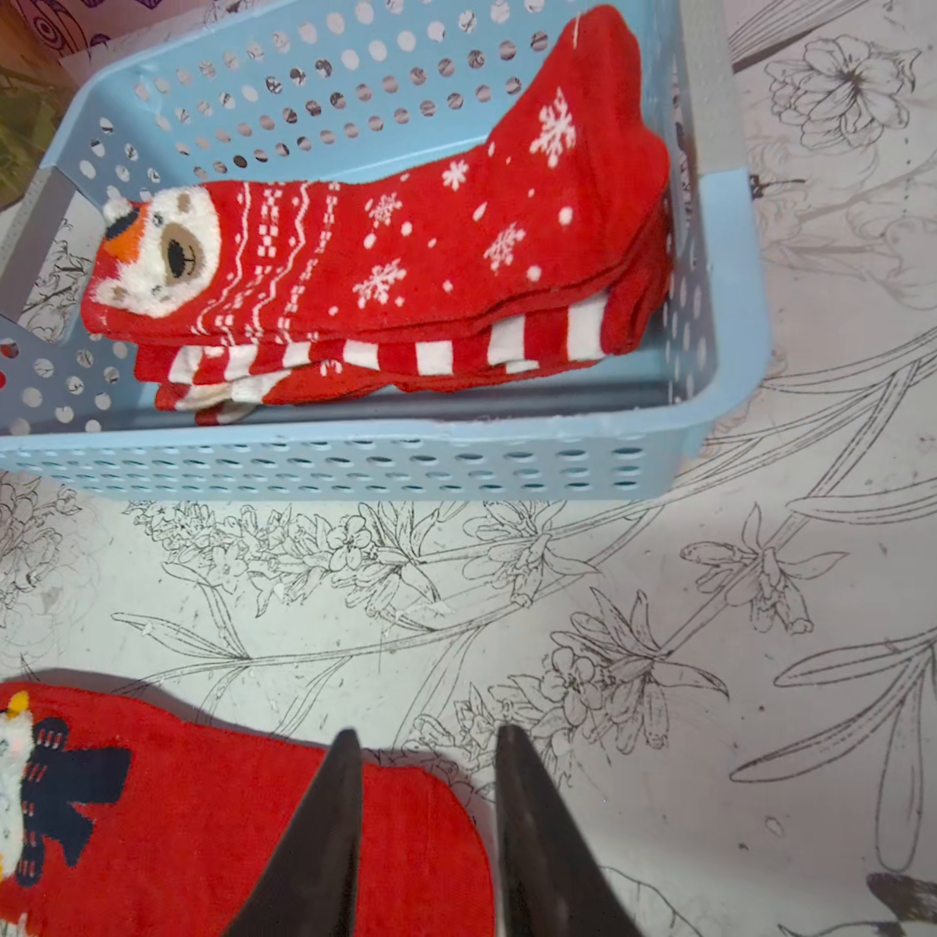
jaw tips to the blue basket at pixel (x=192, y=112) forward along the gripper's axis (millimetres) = 276
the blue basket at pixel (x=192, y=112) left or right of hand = left
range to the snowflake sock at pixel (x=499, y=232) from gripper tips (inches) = 5.9
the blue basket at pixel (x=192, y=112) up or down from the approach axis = up
